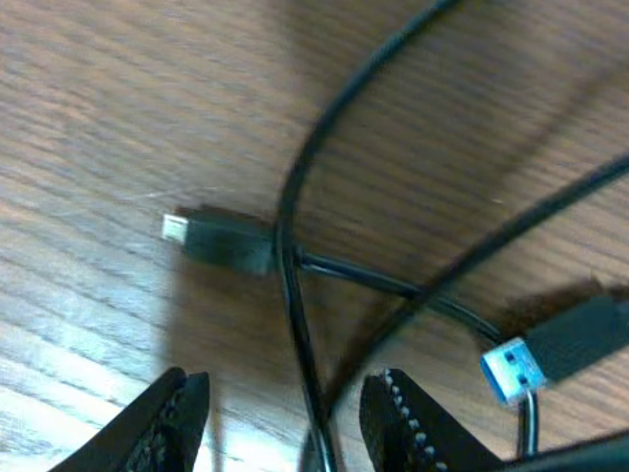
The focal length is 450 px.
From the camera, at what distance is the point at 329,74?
0.114 meters

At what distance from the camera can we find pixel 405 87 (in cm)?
11.7

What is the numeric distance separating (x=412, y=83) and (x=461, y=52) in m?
0.016

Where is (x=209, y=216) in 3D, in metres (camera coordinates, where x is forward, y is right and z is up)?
(0.111, -0.026, 0.005)

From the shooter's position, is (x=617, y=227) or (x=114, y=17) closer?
(x=114, y=17)

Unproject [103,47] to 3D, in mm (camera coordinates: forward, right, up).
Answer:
(106, -52, 46)

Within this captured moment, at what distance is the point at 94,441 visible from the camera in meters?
0.061

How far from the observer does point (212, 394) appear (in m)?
0.112

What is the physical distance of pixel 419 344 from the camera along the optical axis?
0.393ft

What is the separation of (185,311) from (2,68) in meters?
0.074

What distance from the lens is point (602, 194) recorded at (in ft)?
0.413

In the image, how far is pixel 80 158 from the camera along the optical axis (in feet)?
0.348

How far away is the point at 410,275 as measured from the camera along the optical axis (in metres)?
0.119

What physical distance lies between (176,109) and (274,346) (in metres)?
0.065

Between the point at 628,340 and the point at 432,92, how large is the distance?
0.083 metres
